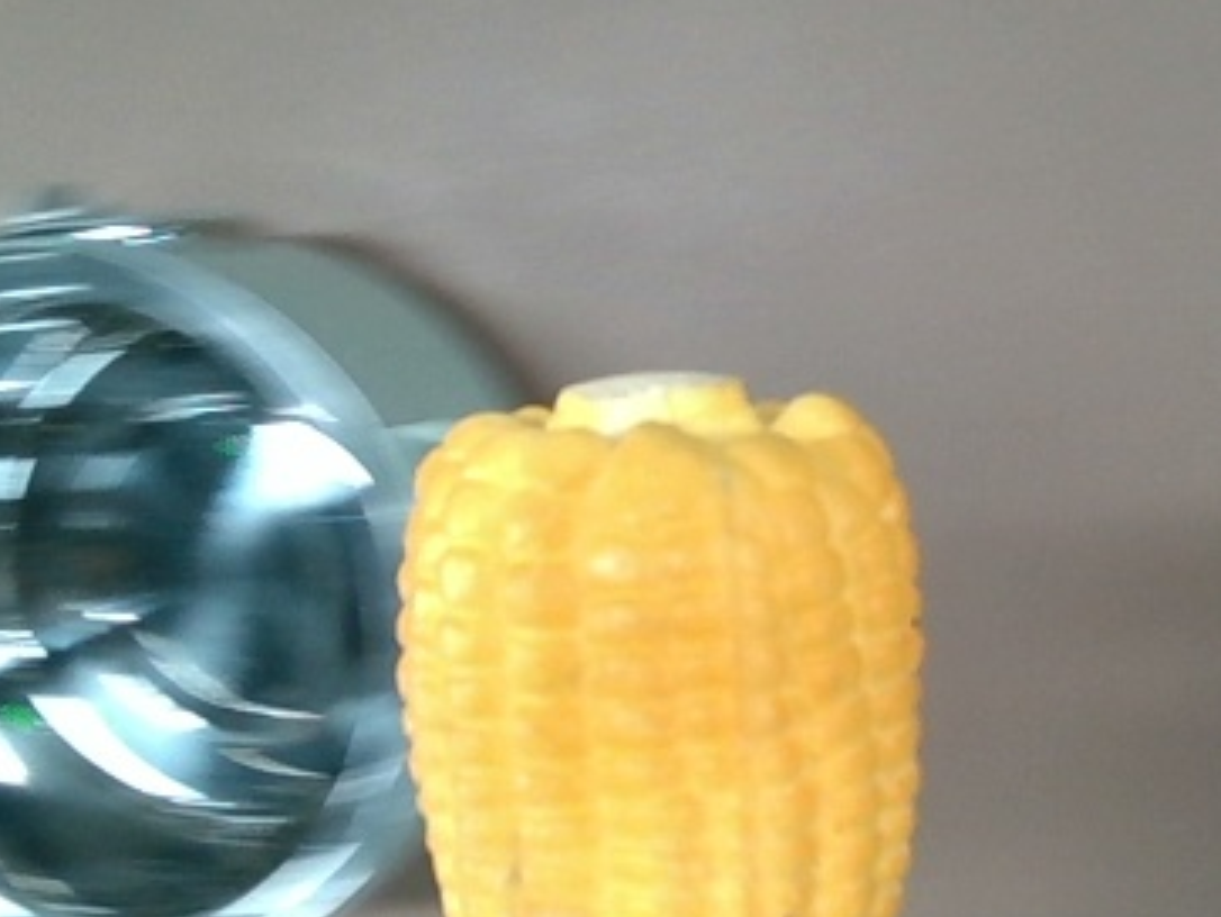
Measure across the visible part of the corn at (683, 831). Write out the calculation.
Actual size ≈ 4.6 cm
Opposite edges: (430, 831), (909, 831)
Apparent size = 909 - 430 = 479 px
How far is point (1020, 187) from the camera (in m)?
0.466
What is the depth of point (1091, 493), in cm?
47.6
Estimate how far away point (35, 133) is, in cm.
52.7
